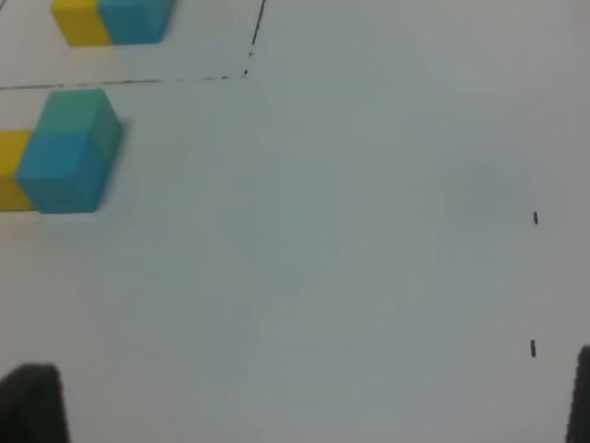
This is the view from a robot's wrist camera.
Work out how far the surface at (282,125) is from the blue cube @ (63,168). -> 15.4 cm
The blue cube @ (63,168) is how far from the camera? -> 46.4 cm
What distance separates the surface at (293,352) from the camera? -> 40.5 cm
